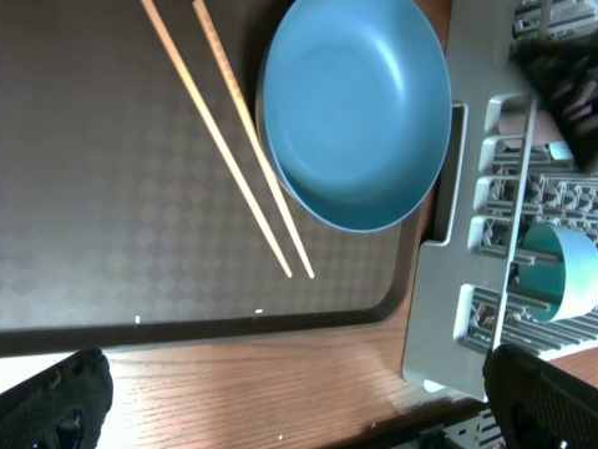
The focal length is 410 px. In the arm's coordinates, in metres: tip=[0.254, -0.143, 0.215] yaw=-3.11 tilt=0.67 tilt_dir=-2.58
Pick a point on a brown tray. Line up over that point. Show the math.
Brown tray: at (76, 228)
Going straight down, the gripper lands at: (110, 236)
Error right in the picture ~ -0.021 m
Error up in the picture ~ 0.007 m
Picture right, in the arm's axes = (cos(yaw), sin(yaw)) = (cos(-3.11), sin(-3.11)) = (-1.000, -0.032)
Picture up, in the arm's axes = (-sin(yaw), cos(yaw)) = (0.032, -1.000)
Move = error right * picture right + error up * picture up = -0.021 * (-1.000, -0.032) + 0.007 * (0.032, -1.000) = (0.021, -0.006) m
New position = tip + move = (0.254, -0.143) + (0.021, -0.006) = (0.275, -0.149) m
Length of the move = sqrt(0.021**2 + (-0.006)**2) = 0.022 m
Lined up to begin with (within 0.02 m)? 0.022 >= 0.02, so no
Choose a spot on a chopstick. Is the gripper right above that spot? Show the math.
Chopstick: at (182, 67)
Going straight down, the gripper lands at: (110, 236)
Error right in the picture ~ 0.053 m
Error up in the picture ~ 0.118 m
Picture right, in the arm's axes = (cos(yaw), sin(yaw)) = (cos(-3.11), sin(-3.11)) = (-1.000, -0.032)
Picture up, in the arm's axes = (-sin(yaw), cos(yaw)) = (0.032, -1.000)
Move = error right * picture right + error up * picture up = 0.053 * (-1.000, -0.032) + 0.118 * (0.032, -1.000) = (-0.049, -0.120) m
New position = tip + move = (0.254, -0.143) + (-0.049, -0.120) = (0.205, -0.263) m
Length of the move = sqrt((-0.049)**2 + (-0.120)**2) = 0.130 m
Lined up (within 0.02 m)? 0.130 >= 0.02, so no
